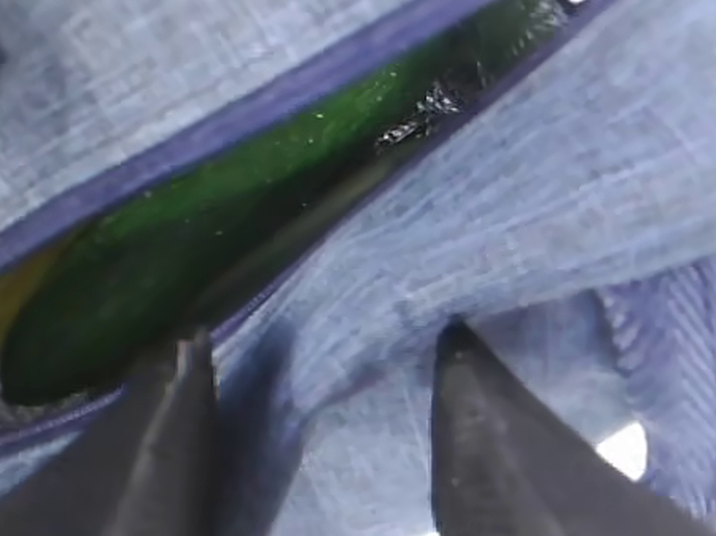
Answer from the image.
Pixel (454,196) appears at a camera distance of 10 cm.
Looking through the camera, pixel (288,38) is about 10 cm away.
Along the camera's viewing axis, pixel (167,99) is 10 cm out.
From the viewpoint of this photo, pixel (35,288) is 11 cm away.
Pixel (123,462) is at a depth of 8 cm.
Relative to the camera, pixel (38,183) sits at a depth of 10 cm.
